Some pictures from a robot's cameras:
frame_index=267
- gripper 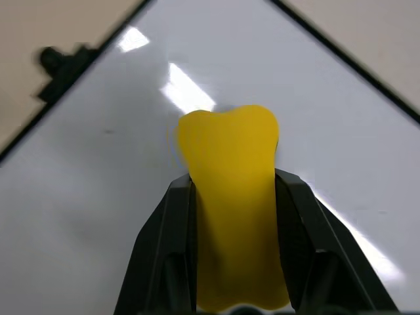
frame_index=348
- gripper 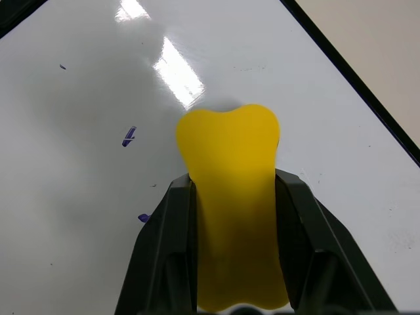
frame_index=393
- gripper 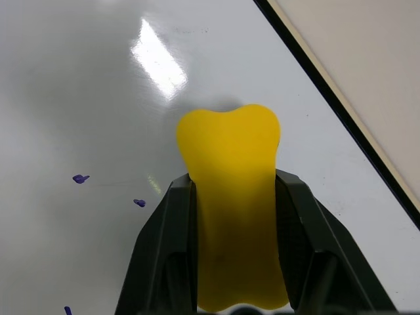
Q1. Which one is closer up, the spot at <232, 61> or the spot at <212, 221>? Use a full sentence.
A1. In the comparison between the spot at <232, 61> and the spot at <212, 221>, the closer to the camera is the spot at <212, 221>.

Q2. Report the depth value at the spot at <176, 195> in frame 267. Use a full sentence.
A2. Relative to the camera, the spot at <176, 195> in frame 267 sits at a depth of 0.077 meters.

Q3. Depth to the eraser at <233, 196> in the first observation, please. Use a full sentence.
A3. The z-distance from the camera to the eraser at <233, 196> in the first observation is 0.085 meters.

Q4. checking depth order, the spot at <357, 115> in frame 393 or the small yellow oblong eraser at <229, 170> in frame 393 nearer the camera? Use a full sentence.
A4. The spot at <357, 115> in frame 393 and the small yellow oblong eraser at <229, 170> in frame 393 differ in depth, and the closer of them is the small yellow oblong eraser at <229, 170> in frame 393.

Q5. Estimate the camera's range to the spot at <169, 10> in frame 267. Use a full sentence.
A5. The z-distance from the camera to the spot at <169, 10> in frame 267 is 0.111 meters.

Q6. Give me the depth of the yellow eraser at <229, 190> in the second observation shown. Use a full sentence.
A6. The depth at the yellow eraser at <229, 190> in the second observation shown is 0.084 meters.

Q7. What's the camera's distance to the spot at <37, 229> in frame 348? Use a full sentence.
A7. The depth at the spot at <37, 229> in frame 348 is 0.106 meters.

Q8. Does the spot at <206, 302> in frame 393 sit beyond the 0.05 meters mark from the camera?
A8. yes

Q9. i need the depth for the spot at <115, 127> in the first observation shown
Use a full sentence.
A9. Along the camera's viewing axis, the spot at <115, 127> in the first observation shown is 0.107 meters out.

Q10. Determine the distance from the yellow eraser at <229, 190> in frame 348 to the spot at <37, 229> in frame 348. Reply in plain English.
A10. Straight-line distance, the yellow eraser at <229, 190> in frame 348 to the spot at <37, 229> in frame 348: 0.083 meters.

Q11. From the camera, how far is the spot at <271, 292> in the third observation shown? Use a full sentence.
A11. The camera sees the spot at <271, 292> in the third observation shown at a depth of 0.082 meters.

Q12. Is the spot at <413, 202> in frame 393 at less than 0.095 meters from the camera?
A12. no

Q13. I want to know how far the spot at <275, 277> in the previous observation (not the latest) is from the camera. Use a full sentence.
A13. Relative to the camera, the spot at <275, 277> in the previous observation (not the latest) sits at a depth of 0.081 meters.

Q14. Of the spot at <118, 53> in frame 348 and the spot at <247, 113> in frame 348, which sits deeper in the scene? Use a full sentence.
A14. Of the spot at <118, 53> in frame 348 and the spot at <247, 113> in frame 348, the one sitting further away is the spot at <118, 53> in frame 348.

